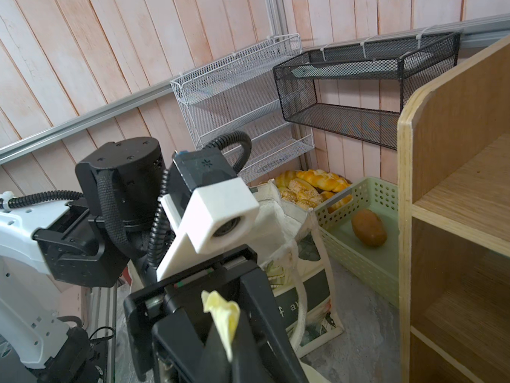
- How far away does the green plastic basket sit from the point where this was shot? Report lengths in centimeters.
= 43.9
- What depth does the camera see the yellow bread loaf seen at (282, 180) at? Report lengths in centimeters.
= 84.0
